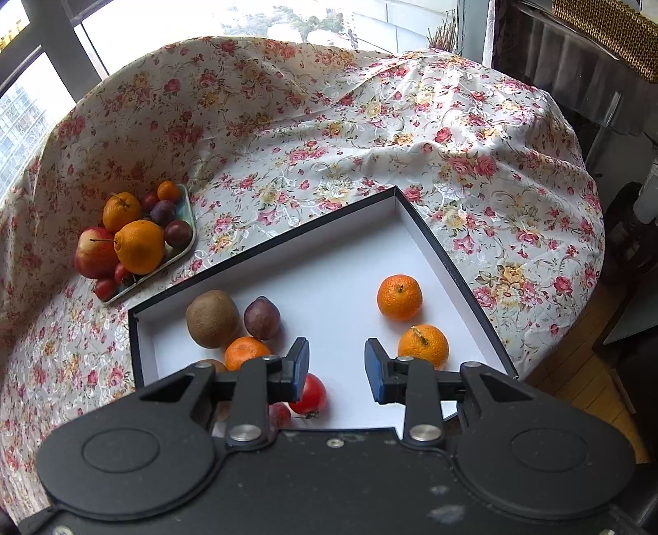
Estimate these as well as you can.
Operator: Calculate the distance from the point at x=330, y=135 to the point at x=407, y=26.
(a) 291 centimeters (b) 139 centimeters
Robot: a
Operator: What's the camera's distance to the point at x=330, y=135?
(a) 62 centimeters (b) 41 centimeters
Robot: b
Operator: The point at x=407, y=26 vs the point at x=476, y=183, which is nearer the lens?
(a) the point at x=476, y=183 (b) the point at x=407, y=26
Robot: a
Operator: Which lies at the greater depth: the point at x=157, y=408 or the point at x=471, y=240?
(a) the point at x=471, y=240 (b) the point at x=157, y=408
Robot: a
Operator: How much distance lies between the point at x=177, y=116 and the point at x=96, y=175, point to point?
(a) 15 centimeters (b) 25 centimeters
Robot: a
